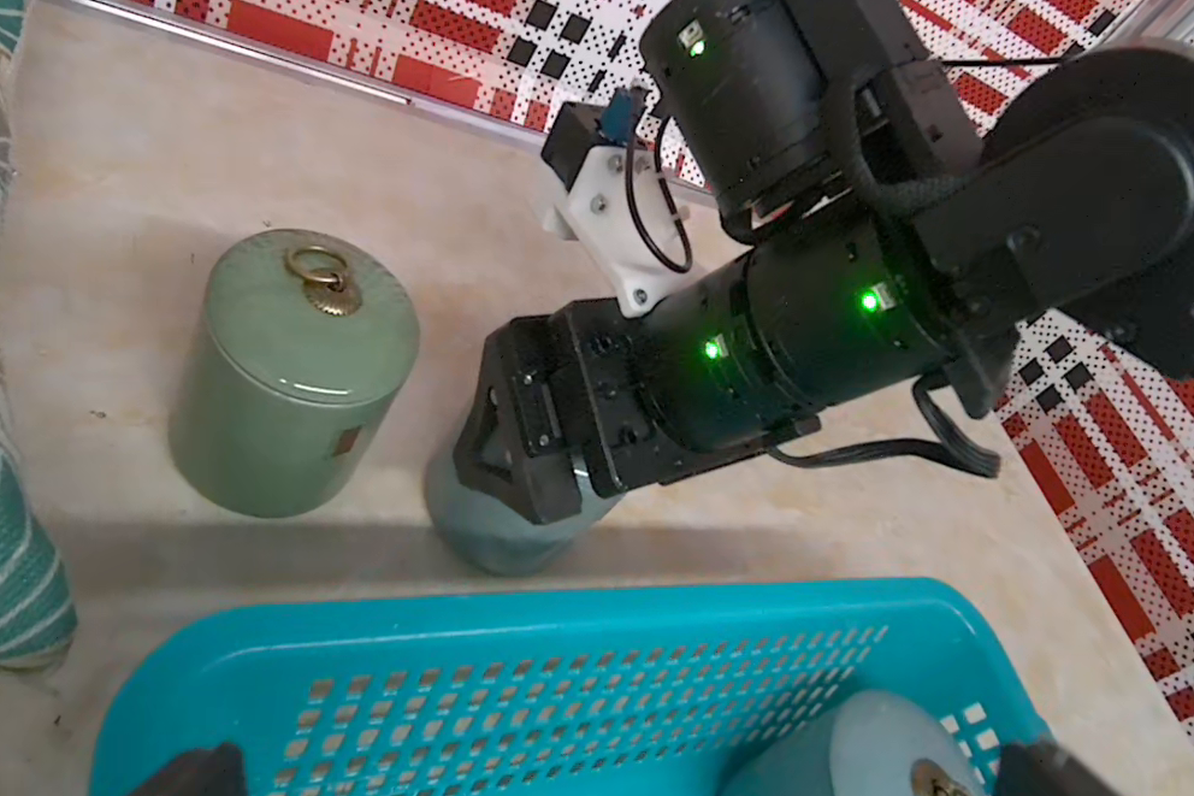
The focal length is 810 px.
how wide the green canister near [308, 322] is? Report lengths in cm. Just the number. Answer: 7.2
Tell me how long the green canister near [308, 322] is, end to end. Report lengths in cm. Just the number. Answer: 11.2
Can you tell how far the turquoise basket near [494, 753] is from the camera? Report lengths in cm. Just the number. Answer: 29.0
